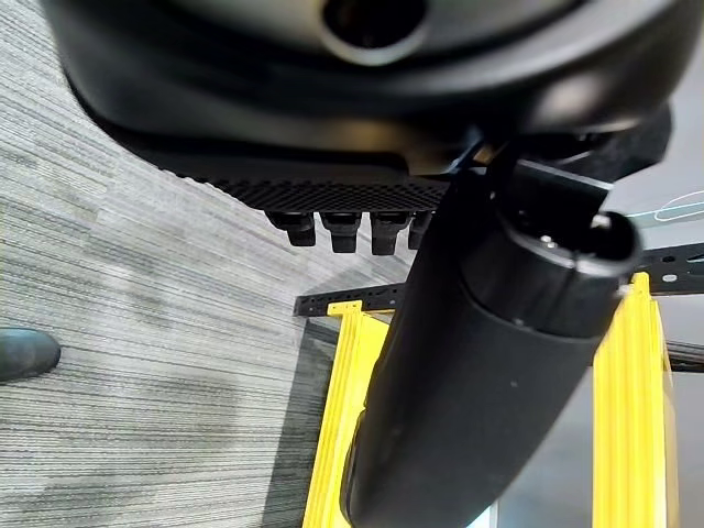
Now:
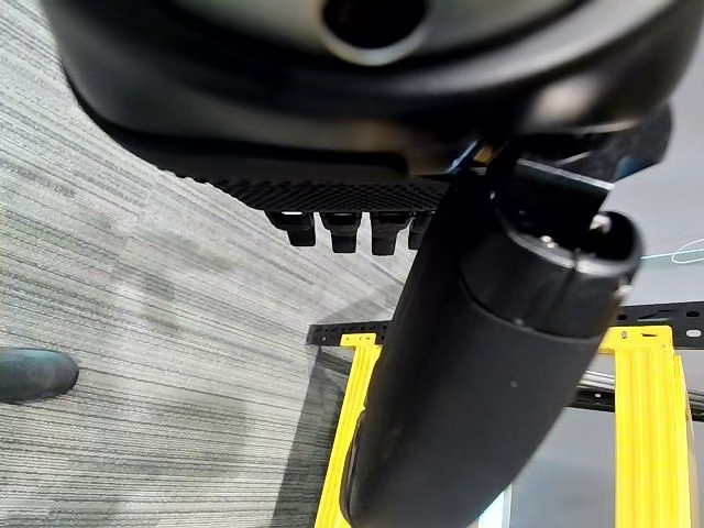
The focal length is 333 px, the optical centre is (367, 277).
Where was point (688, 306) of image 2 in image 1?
[664, 251]
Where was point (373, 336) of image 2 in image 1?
[359, 303]
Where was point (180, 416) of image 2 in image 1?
[170, 390]
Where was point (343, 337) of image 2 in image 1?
[330, 306]
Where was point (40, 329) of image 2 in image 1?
[15, 308]
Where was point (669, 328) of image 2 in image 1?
[646, 274]
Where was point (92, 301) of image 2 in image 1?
[68, 278]
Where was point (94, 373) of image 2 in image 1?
[76, 350]
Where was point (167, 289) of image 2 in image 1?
[145, 263]
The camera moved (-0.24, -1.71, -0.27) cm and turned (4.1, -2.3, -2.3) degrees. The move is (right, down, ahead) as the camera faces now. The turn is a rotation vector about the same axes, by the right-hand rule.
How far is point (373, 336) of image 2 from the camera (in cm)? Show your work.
In image 1: (359, 303)
Lens distortion: small
With the camera's turn undone = (359, 303) rotated by (-4.1, 2.3, 2.3) degrees = (371, 327)
Disparity in y = 327 - 336 = -9 px, too small to triangulate
Depth by eye: about 62.3 cm
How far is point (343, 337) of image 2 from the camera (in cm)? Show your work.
In image 1: (330, 306)
Lens distortion: small
With the camera's turn undone = (330, 306) rotated by (-4.1, 2.3, 2.3) degrees = (342, 329)
Disparity in y = 329 - 337 = -8 px, too small to triangulate
Depth by eye: about 67.0 cm
